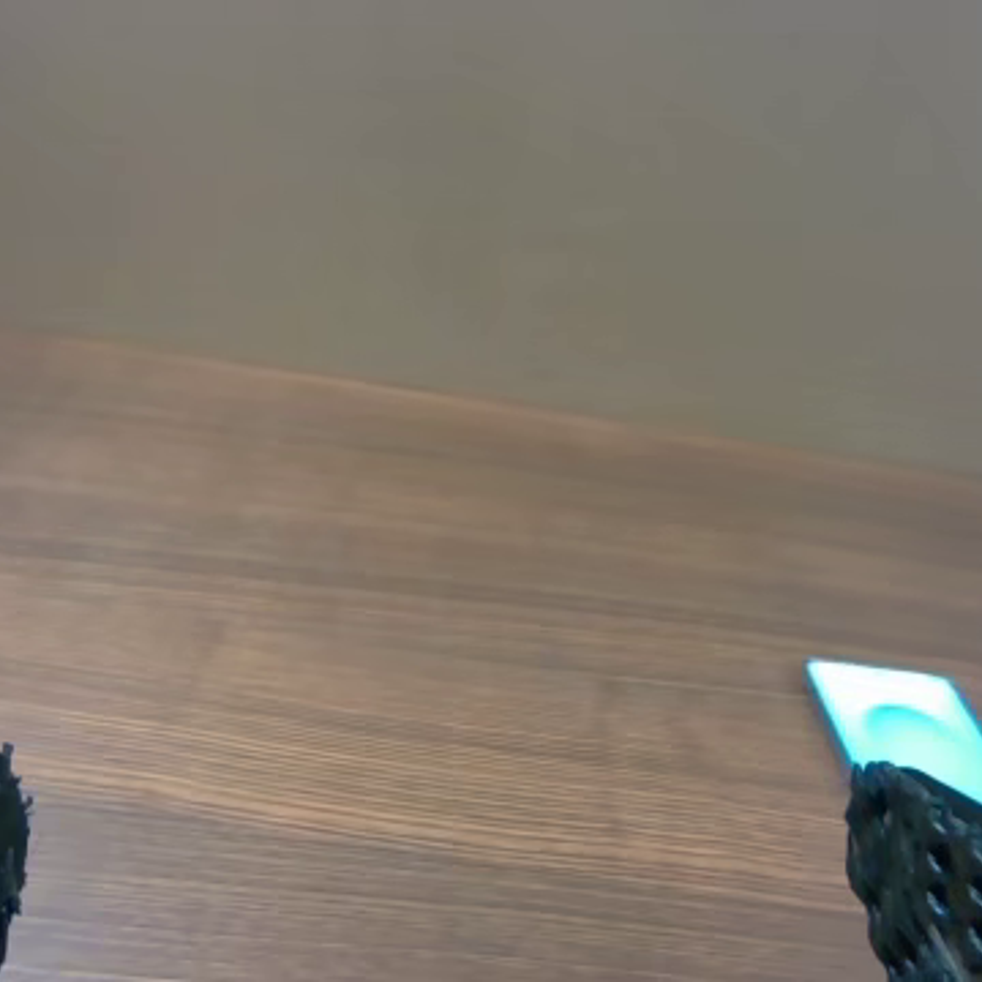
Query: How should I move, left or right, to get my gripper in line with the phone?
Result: Right
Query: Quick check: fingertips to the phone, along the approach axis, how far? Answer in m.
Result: 0.233 m
